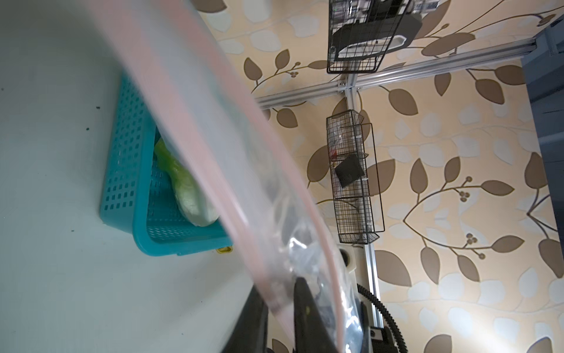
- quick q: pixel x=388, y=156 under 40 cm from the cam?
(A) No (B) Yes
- A
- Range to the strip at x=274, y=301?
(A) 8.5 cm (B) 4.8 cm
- A
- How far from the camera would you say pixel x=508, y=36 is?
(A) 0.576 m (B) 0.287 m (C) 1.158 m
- A
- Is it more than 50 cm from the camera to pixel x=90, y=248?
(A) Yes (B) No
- B
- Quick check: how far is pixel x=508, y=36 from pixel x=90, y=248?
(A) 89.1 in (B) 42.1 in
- B
